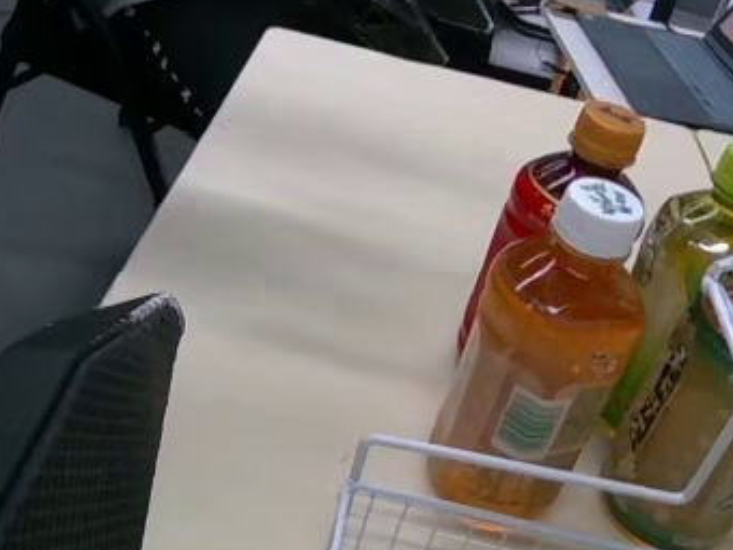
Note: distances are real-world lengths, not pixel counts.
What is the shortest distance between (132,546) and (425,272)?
1.336 feet

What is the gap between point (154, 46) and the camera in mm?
1091

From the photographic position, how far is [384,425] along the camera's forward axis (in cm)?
39.1

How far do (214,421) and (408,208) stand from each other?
216mm

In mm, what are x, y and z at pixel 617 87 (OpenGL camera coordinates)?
(326, 243, -1069)

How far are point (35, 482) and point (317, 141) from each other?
1.739 ft

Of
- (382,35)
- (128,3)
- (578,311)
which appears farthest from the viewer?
(128,3)

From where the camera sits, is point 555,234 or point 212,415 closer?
point 555,234

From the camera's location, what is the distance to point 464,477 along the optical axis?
347mm

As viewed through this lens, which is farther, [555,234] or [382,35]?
[382,35]

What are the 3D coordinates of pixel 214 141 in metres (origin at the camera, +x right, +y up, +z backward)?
(-0.100, 0.088, -0.558)

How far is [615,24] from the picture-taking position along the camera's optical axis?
126.0 cm

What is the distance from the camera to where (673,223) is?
36.0 centimetres

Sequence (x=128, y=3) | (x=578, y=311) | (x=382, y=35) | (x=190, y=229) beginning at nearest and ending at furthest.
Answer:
(x=578, y=311)
(x=382, y=35)
(x=190, y=229)
(x=128, y=3)

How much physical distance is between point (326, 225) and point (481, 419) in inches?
8.16

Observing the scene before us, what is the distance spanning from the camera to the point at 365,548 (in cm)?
33.3

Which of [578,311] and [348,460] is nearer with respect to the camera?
[578,311]

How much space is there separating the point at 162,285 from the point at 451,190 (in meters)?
0.21

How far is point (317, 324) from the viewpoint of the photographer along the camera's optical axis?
0.44 metres

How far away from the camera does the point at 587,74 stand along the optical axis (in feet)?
3.56

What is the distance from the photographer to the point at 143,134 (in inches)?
46.13

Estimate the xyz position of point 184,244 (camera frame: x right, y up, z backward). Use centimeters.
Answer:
(-9.9, 1.7, -46.7)

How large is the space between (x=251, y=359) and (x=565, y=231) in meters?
0.18
